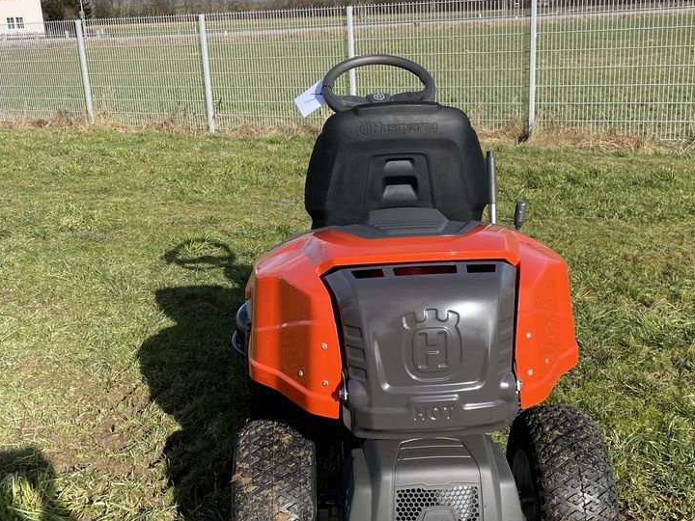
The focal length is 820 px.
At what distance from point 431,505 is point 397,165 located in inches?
47.0

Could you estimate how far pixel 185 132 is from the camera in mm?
12612

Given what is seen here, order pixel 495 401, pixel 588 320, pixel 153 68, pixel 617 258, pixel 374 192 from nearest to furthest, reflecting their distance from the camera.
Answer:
pixel 495 401 < pixel 374 192 < pixel 588 320 < pixel 617 258 < pixel 153 68

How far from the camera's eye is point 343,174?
9.51ft

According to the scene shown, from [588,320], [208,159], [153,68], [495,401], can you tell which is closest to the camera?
[495,401]

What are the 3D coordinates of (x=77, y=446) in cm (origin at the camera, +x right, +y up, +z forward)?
(-115, -79, 354)

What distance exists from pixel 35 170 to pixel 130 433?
23.0 feet

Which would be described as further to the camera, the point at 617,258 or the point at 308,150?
the point at 308,150

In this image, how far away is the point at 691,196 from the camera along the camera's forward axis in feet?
22.7

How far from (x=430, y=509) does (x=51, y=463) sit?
6.00 feet

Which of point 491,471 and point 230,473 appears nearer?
point 491,471

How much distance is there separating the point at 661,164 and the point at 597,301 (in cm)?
425

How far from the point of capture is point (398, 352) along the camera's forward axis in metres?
2.12

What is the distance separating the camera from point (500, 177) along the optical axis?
8.13m

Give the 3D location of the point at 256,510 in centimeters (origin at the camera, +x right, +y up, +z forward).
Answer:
(-26, -71, 232)

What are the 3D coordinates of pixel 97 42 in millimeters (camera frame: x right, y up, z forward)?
(-4084, 3550, 13813)

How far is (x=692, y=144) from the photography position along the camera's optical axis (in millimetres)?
9478

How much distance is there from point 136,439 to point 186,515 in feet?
2.32

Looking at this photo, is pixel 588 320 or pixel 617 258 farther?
pixel 617 258

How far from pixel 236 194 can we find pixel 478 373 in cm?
625

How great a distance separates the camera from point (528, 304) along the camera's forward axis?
2244mm

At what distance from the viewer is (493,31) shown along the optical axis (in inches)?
425

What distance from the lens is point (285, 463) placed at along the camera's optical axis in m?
2.41
